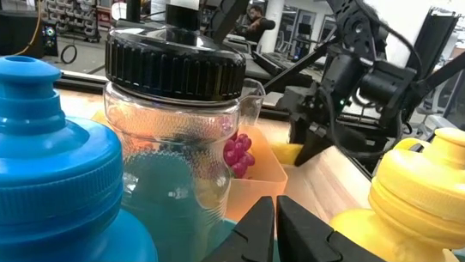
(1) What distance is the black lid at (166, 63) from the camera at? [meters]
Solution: Measured from the camera, the black lid at (166, 63) is 0.11 m away.
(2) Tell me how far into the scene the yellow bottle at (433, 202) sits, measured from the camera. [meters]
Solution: The camera is separated from the yellow bottle at (433, 202) by 0.12 m.
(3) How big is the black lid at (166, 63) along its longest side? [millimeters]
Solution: Measured along its longest side, the black lid at (166, 63) is about 62 mm.
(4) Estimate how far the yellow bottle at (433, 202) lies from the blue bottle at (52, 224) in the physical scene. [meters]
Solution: A string stretched from the blue bottle at (52, 224) to the yellow bottle at (433, 202) would measure 0.14 m.
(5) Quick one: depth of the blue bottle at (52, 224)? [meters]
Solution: The depth of the blue bottle at (52, 224) is 0.08 m.
